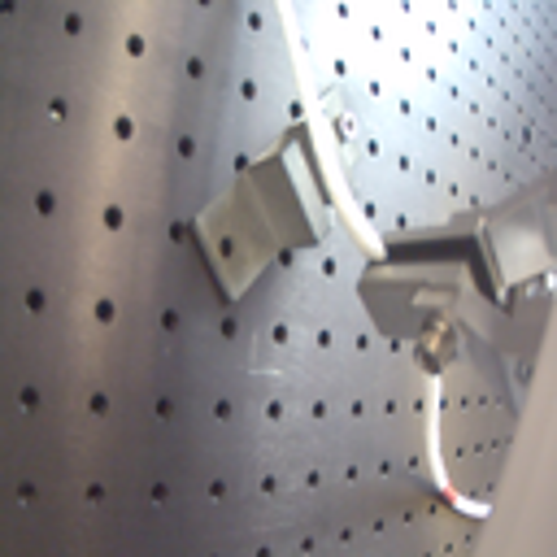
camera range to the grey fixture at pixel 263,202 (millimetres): 181
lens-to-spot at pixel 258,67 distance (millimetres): 187
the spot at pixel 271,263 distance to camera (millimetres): 191
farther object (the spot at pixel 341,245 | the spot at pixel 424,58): spot at pixel 424,58
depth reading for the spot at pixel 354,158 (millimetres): 216
